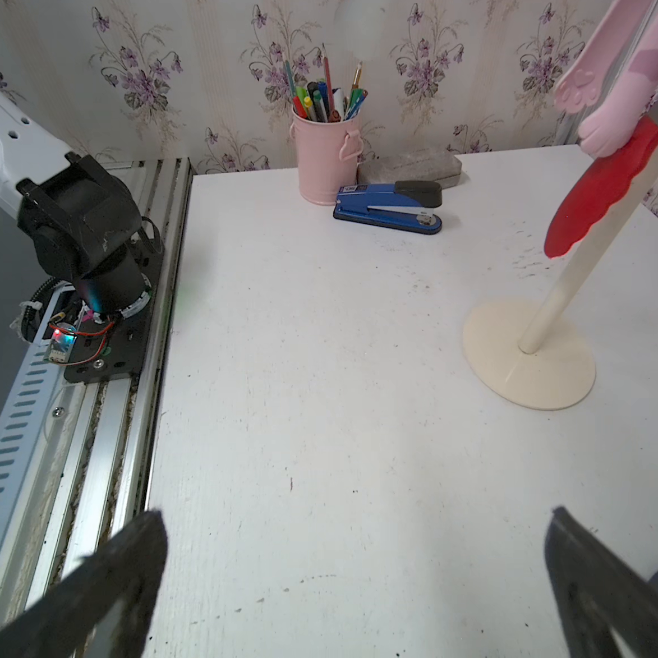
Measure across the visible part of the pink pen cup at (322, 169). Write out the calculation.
Physical size ≈ 10.7 cm
Edges: (320, 204), (327, 123)
Size in the image = √((327 − 320)² + (204 − 123)²) = 81 px
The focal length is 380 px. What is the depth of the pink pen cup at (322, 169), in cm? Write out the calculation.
Distance from the camera = focal length × physical size ÷ size in the image = 380 × 10.7 ÷ 81 = 50.2 cm
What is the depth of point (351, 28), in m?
0.566
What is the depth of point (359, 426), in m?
0.357
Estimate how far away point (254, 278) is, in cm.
47.5
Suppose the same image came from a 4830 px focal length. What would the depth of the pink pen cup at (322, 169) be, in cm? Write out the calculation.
Distance from the camera = focal length × physical size ÷ size in the image = 4830 × 10.7 ÷ 81 = 638.0 cm
